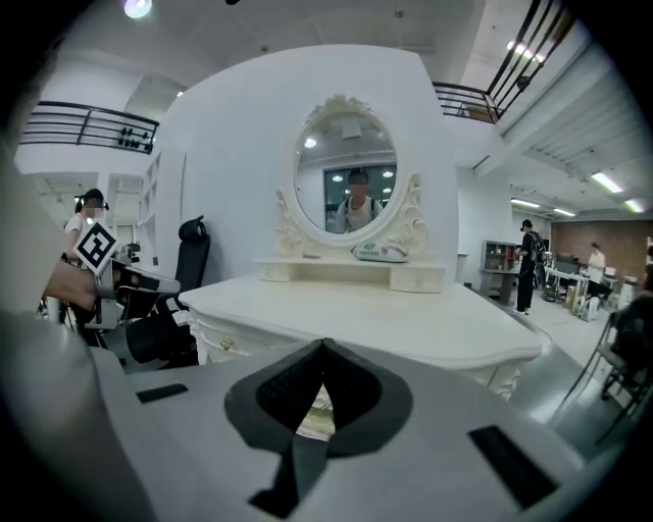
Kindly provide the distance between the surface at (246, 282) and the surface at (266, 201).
The surface at (246, 282) and the surface at (266, 201) sit about 413 millimeters from each other.

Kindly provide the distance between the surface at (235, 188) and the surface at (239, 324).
The surface at (235, 188) and the surface at (239, 324) sit about 827 millimeters from each other.

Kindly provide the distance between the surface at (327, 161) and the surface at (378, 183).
The surface at (327, 161) and the surface at (378, 183) sit about 248 millimeters from each other.

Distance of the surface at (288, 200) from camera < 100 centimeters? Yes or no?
yes

